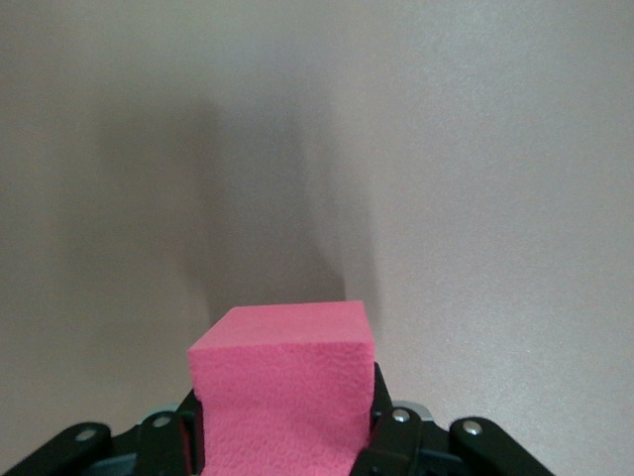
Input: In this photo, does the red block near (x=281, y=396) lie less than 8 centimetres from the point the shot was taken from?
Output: No.
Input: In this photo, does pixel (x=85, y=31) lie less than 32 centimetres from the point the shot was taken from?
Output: Yes.
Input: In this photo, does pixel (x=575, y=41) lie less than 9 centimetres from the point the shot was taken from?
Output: No.
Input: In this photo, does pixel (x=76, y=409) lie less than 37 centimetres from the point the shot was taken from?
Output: Yes.
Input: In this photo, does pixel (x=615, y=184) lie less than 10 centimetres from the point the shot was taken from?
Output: No.
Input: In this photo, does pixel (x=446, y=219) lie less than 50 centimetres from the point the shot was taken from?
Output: Yes.
